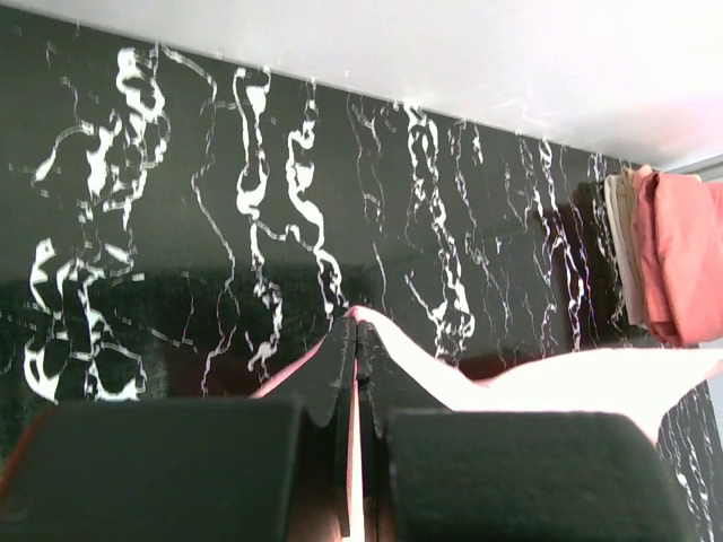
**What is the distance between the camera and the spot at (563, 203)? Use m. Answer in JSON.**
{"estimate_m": 0.538}

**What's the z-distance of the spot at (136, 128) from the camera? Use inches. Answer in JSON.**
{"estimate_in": 10.1}

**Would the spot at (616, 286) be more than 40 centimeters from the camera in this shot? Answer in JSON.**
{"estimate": true}

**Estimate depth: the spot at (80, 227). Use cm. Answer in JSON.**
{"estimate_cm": 23.1}

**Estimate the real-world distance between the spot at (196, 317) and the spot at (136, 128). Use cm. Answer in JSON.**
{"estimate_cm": 11.7}

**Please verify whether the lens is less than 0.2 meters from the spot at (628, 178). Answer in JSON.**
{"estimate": false}

